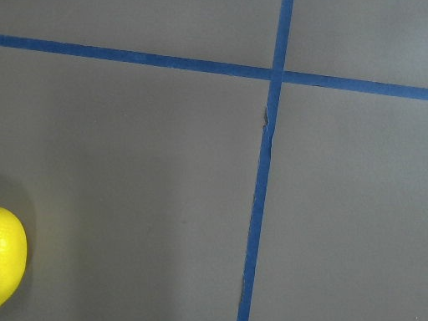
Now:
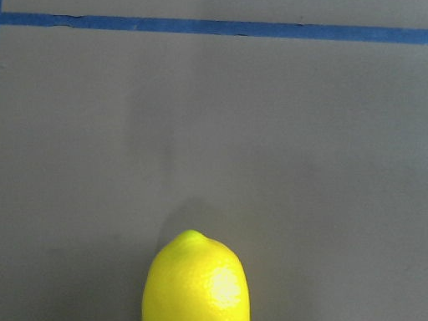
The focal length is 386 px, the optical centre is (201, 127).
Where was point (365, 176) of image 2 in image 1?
[125, 163]
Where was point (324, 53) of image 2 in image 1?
[100, 69]
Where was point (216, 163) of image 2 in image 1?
[16, 149]
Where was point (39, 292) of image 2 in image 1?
out of view
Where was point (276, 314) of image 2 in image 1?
[56, 264]
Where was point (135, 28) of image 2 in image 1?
out of view
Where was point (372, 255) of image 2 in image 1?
[127, 221]
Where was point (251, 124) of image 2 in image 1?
[44, 121]
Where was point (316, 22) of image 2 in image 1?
[95, 45]
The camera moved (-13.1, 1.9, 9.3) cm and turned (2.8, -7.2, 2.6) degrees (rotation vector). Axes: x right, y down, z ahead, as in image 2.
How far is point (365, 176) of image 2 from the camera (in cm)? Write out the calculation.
Same point in image 1: (125, 163)
Lens distortion: small
Corrected for the turn = (125, 163) rotated by (-2.8, 7.2, -2.6) degrees = (176, 184)
Disparity in x = 176 - 365 = -189 px
Pixels from centre = 176 - 201 = -25 px
Depth = (focal length · move right - pixels from centre · move ahead) / disparity = (386 · (-13.1) - (-25) · 9.3) / (-189) = (-5056.6 - (-232.5)) / (-189) = -4824.1 / (-189) = 25.5 cm
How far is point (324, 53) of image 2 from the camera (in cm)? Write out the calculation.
Same point in image 1: (100, 69)
Lens distortion: small
Corrected for the turn = (100, 69) rotated by (-2.8, 7.2, -2.6) degrees = (149, 93)
Disparity in x = 149 - 324 = -175 px
Pixels from centre = 149 - 201 = -52 px
Depth = (focal length · move right - pixels from centre · move ahead) / disparity = (386 · (-13.1) - (-52) · 9.3) / (-175) = (-5056.6 - (-483.6)) / (-175) = -4573 / (-175) = 26.1 cm
